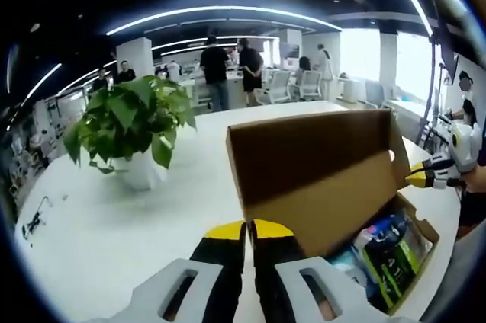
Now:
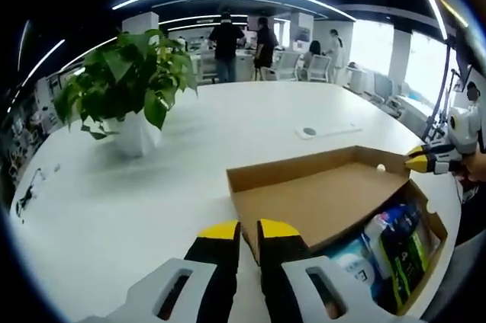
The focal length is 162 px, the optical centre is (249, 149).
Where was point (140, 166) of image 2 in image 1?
[148, 199]
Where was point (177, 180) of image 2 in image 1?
[185, 211]
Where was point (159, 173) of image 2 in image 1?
[168, 205]
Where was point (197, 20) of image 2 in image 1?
[189, 43]
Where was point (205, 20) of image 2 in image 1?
[197, 44]
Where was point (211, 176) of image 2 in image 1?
[216, 206]
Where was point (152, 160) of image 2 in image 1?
[160, 193]
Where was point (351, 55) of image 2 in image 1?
[341, 65]
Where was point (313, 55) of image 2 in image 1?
[303, 71]
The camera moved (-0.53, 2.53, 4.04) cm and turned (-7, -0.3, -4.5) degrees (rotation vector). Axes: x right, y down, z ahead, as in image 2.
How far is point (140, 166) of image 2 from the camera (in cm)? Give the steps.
Match in image 1: (148, 199)
Lens distortion: too large to triangulate
Depth ≈ 32.1 cm
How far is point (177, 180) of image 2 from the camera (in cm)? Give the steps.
Match in image 1: (185, 211)
Lens distortion: too large to triangulate
Depth ≈ 29.8 cm
